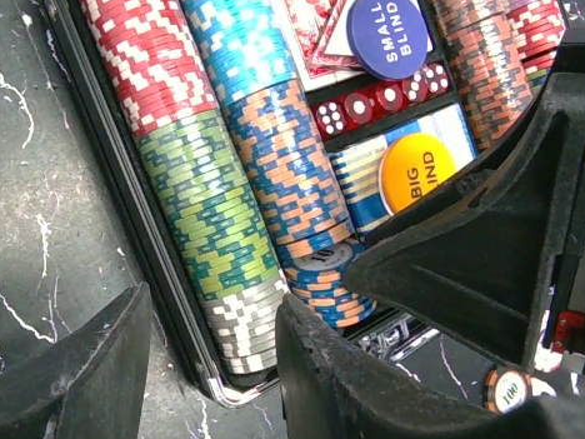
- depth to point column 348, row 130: 28.4 centimeters
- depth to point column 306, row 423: 9.6 centimeters
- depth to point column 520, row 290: 19.1 centimeters
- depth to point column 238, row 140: 24.3 centimeters
